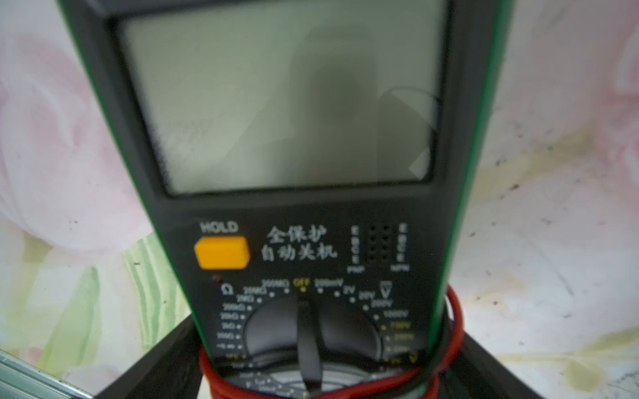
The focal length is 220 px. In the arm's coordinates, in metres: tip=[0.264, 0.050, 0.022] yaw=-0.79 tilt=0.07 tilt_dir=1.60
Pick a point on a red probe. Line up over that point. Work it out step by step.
Red probe: at (391, 381)
Where the gripper would land: (316, 295)
Error right in the picture ≈ 0.025 m
Error up in the picture ≈ 0.009 m (measured parallel to the ground, though from here the point appears below the landing spot)
Picture right, in the arm's axes = (cos(yaw), sin(yaw)) = (cos(-0.79), sin(-0.79)) = (0.704, -0.710)
Picture up, in the arm's axes = (-sin(yaw), cos(yaw)) = (0.710, 0.704)
Move = error right * picture right + error up * picture up = 0.025 * (0.704, -0.710) + 0.009 * (0.710, 0.704) = (0.024, -0.011) m
Target = tip + move = (0.264, 0.050) + (0.024, -0.011) = (0.288, 0.039) m
Distance to move = sqrt(0.024^2 + (-0.011)^2) = 0.026 m
Already lined up (within 0.02 m)? 0.026 >= 0.02, so no
